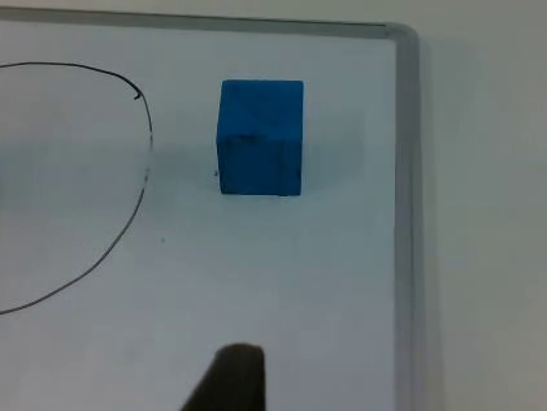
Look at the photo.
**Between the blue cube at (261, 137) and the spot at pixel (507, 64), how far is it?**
21.3 cm

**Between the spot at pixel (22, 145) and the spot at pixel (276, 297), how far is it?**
19.9 cm

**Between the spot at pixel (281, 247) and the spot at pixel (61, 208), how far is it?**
13.4 cm

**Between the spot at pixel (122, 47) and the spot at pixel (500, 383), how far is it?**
34.7 cm

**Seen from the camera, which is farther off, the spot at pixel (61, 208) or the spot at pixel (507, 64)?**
the spot at pixel (507, 64)

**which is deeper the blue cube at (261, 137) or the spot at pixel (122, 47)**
the spot at pixel (122, 47)

